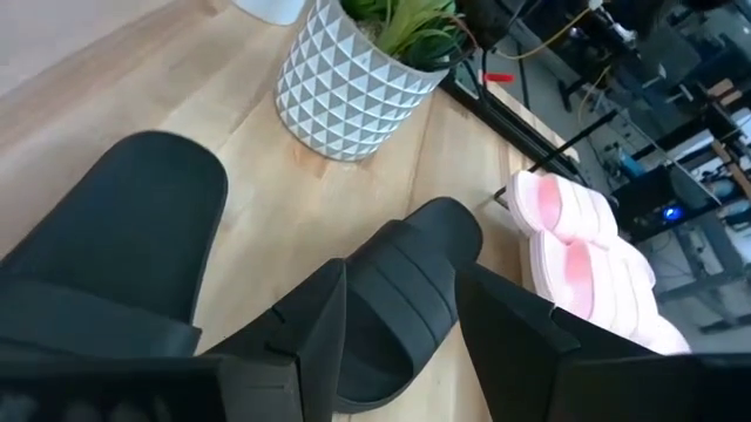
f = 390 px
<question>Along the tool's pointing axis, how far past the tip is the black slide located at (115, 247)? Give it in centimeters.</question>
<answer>9.3</answer>
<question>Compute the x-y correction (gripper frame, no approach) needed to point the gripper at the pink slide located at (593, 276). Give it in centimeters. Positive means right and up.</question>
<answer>[+20.4, -13.6]</answer>
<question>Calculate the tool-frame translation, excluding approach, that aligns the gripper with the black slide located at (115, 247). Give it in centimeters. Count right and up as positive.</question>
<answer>[-15.3, -3.8]</answer>
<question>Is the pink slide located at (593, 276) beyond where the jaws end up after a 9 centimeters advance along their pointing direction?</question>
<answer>yes</answer>
